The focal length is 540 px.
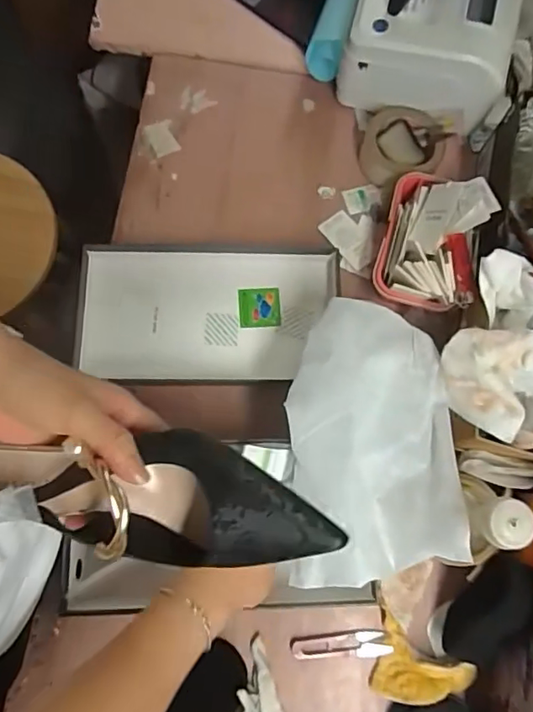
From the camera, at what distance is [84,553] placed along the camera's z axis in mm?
568

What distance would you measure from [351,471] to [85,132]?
1.449m

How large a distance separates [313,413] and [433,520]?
0.467 feet

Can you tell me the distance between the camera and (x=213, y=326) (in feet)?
2.136

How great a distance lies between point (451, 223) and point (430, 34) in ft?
0.720

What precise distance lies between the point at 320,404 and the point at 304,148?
386mm

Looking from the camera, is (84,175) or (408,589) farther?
(84,175)

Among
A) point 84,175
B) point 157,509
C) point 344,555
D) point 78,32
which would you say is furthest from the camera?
point 84,175

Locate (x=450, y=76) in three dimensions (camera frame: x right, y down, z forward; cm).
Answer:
(21.0, -32.0, 62.3)

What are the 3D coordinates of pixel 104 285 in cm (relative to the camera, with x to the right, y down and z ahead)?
(-19.1, -8.3, 64.1)

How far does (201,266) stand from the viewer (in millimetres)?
658

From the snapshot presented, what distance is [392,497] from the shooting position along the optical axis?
1.700 feet

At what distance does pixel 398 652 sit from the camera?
0.571m

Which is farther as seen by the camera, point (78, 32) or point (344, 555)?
point (78, 32)

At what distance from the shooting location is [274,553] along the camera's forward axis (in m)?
0.319

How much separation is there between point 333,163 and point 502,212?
23.3cm

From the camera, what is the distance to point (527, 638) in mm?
502

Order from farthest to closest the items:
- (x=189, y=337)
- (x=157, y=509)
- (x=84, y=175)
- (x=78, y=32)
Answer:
(x=84, y=175) → (x=78, y=32) → (x=189, y=337) → (x=157, y=509)

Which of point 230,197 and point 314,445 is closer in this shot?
point 314,445

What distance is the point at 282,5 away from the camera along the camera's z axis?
0.751 metres

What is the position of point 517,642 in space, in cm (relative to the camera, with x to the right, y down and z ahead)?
(23.4, 26.7, 50.7)

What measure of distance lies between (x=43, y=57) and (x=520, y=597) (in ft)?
5.413

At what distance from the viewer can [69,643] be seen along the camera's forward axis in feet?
1.867
